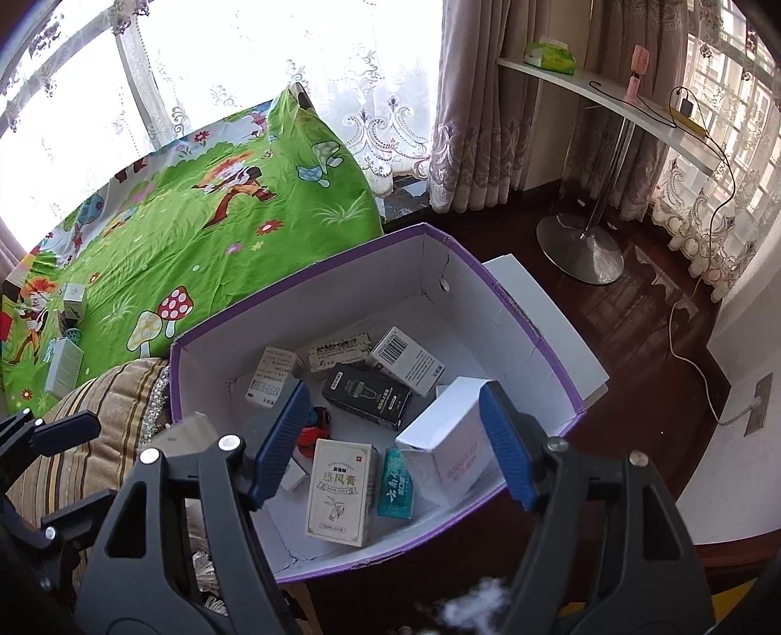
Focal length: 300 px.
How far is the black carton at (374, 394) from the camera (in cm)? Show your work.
Physical span ≈ 8.4 cm
Endpoints: (328, 375), (406, 408)
Span in pixels = sqrt((406 - 328)^2 + (408 - 375)^2) = 85 px
Depth = focal length * physical span / span in pixels = 300 * 8.4 / 85 = 29.6 cm
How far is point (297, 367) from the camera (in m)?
0.314
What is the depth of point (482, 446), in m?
0.192
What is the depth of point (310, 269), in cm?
27.9
